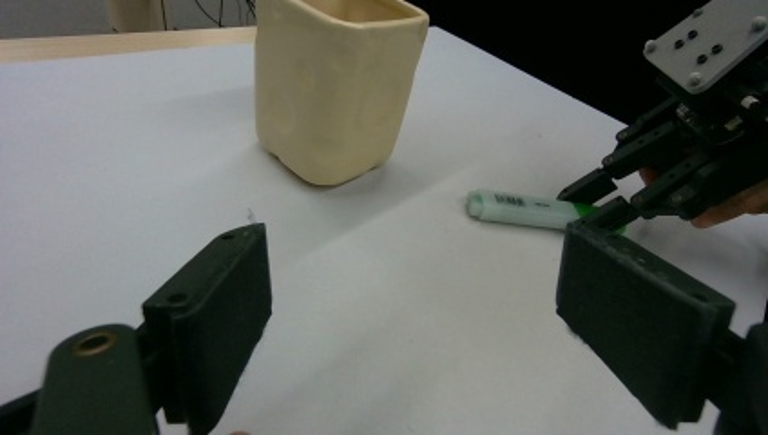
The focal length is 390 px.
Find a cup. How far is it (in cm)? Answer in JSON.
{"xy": [337, 53], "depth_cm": 20.3}
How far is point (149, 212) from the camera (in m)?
0.22
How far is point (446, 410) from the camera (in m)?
0.18
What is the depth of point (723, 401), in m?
0.06
